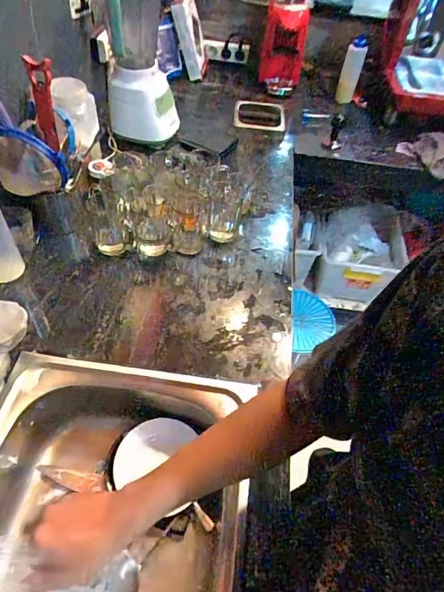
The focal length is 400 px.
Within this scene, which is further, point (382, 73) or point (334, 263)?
point (334, 263)

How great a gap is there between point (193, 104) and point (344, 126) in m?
0.509

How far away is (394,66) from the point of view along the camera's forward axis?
4.152ft

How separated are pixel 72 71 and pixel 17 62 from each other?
13.00 inches

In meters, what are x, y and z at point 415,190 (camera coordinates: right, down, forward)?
(0.790, -0.429, 1.623)

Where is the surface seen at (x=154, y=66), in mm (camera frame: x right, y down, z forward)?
(-175, -593, 1029)

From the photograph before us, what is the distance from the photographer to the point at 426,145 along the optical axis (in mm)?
1212

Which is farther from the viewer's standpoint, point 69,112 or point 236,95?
point 236,95

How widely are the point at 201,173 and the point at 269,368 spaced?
0.471m

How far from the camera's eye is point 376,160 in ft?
4.005

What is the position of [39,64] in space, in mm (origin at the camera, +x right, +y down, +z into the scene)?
(-320, -408, 701)

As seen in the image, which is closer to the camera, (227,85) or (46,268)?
(46,268)

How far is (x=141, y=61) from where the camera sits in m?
1.024

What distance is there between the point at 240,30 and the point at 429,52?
650 mm

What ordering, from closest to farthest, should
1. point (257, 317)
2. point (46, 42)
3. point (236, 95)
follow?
1. point (257, 317)
2. point (46, 42)
3. point (236, 95)

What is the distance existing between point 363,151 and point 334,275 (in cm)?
55.8

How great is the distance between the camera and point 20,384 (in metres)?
0.643

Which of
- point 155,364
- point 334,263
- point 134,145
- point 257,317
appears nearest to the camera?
point 155,364

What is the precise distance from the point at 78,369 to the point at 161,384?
0.458ft

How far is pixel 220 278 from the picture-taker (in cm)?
82.5

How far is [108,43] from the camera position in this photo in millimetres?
1077

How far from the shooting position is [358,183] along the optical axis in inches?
60.54

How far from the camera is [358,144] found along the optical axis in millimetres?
1208
